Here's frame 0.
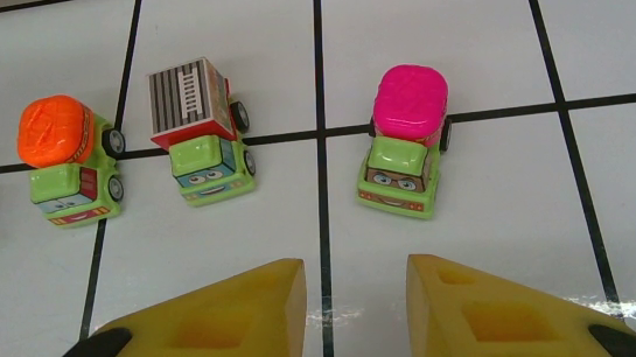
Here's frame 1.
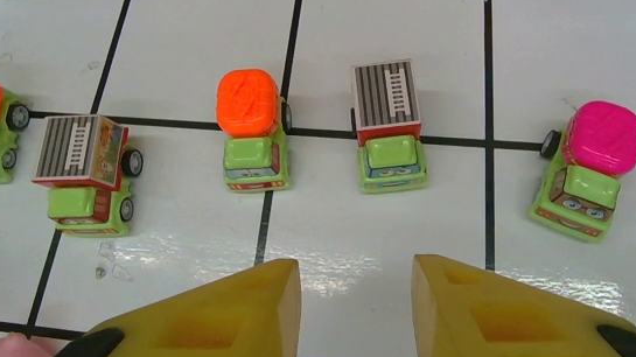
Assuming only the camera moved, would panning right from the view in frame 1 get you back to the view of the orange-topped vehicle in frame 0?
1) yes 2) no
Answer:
1
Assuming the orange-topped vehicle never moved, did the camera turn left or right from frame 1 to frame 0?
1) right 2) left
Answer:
1
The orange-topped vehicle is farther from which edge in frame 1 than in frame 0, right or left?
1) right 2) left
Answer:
2
